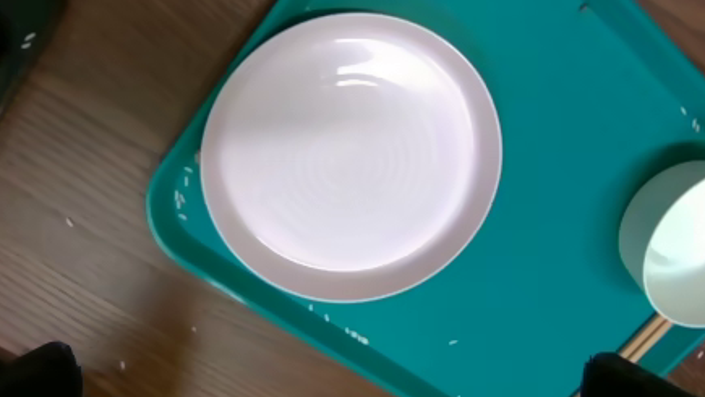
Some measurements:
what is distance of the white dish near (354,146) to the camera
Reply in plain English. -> 13.3 in from the camera.
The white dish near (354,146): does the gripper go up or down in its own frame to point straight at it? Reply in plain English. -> It's down.
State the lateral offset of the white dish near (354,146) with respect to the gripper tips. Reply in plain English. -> About 0.5 in right, I think.
